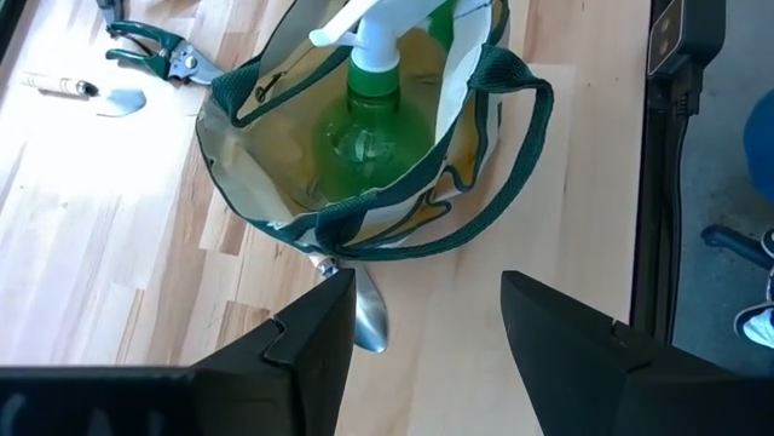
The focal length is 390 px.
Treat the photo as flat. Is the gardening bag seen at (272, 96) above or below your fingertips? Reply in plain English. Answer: In the photo, the gardening bag seen at (272, 96) is above the fingertips.
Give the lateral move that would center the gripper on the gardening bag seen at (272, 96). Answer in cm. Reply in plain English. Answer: I need to move sideways to line up with the gardening bag seen at (272, 96), and the move is 8.0 cm to the left.
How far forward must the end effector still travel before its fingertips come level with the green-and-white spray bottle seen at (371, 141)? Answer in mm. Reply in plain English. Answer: The axial distance from the jaws to the green-and-white spray bottle seen at (371, 141) is 160 mm.
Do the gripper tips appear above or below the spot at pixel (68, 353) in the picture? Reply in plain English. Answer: The gripper tips appear above the spot at pixel (68, 353) in the picture.
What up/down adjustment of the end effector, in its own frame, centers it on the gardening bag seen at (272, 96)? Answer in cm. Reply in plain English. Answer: The up/down move of the end effector in its own frame that lines it up with the gardening bag seen at (272, 96) is 4.6 cm up.
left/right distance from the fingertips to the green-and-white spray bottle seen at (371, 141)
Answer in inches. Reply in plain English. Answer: The arm's lateral step to align the jaws with the green-and-white spray bottle seen at (371, 141) is 0.9 in to the left.
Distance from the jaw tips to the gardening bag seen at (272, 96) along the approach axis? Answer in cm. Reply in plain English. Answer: The fingertips would come level with the gardening bag seen at (272, 96) after a forward move of 14.5 cm.
